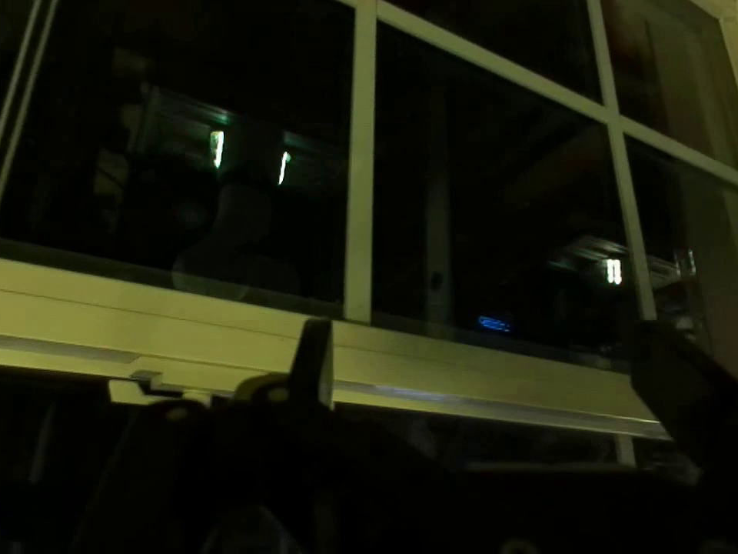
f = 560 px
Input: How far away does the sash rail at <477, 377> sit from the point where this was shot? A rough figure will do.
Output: Close to 14 in.
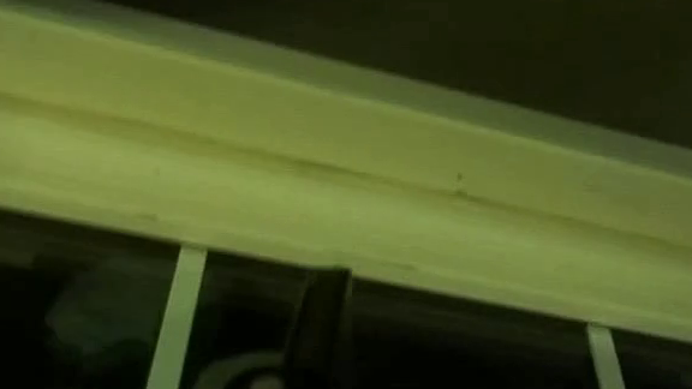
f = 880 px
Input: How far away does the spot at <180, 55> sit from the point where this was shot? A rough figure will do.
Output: Close to 19 in.
